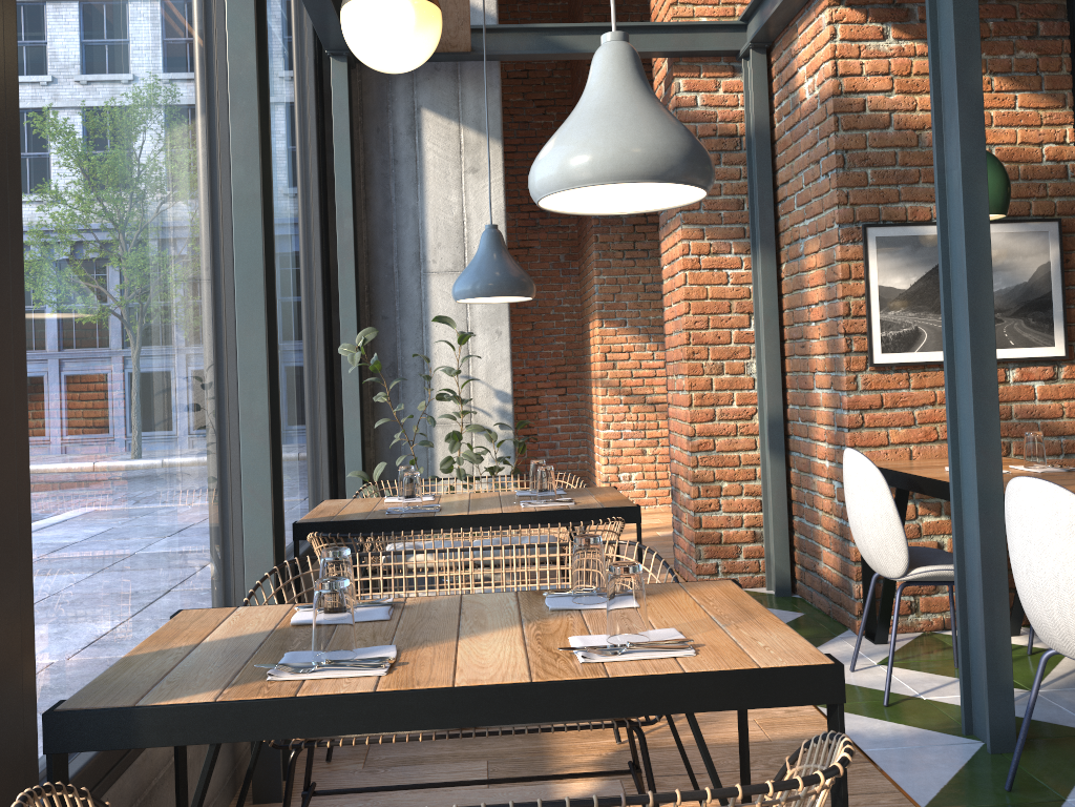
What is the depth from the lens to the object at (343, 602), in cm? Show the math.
Edge pixels: (347, 578), (313, 662)
Real size across the view ≈ 16.1 cm
Size in the image = √((347 − 313)² + (662 − 578)²) = 91 px
Focal length ≈ 930 px
Distance = focal length × real size / size in the image = 930 × 16.1 / 91 = 164.5 cm
